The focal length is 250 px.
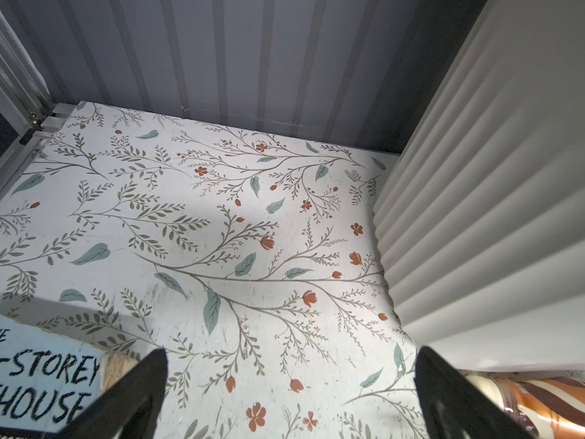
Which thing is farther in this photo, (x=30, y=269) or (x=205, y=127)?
(x=205, y=127)

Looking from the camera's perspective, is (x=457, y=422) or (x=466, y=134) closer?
(x=457, y=422)

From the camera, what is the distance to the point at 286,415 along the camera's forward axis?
208 mm

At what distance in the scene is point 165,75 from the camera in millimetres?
341

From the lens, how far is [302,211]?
1.047ft

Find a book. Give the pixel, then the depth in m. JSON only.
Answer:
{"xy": [10, 382], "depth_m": 0.168}

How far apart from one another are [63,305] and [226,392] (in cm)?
16.2

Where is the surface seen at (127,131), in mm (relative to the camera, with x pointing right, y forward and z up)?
(-223, 335, 111)

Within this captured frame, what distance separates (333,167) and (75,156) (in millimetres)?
333

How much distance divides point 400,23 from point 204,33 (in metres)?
0.234

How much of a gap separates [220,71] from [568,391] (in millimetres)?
481

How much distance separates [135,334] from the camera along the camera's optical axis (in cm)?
21.8

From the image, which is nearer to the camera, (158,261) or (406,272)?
(406,272)

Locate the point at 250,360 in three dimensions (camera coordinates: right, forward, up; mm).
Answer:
(-38, 224, -118)

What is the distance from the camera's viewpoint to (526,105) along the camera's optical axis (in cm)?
12.9

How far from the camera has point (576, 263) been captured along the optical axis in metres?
0.110

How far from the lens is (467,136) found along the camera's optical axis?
0.548 ft

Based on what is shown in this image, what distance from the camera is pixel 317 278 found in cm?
27.6
